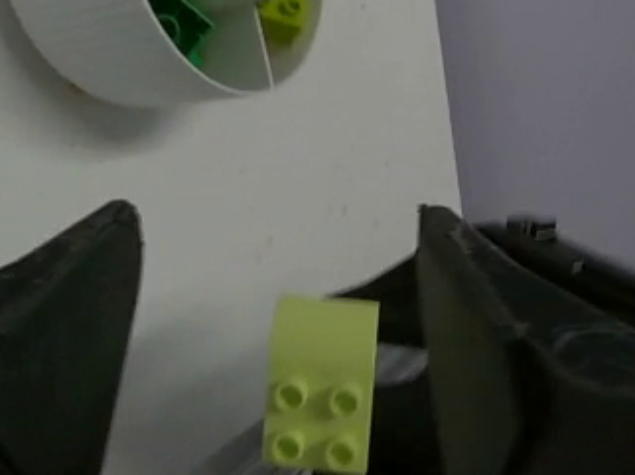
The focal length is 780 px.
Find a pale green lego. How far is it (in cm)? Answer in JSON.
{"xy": [324, 339], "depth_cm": 23.2}
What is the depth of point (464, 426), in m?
0.105
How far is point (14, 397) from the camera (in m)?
0.088
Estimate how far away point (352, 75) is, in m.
0.621
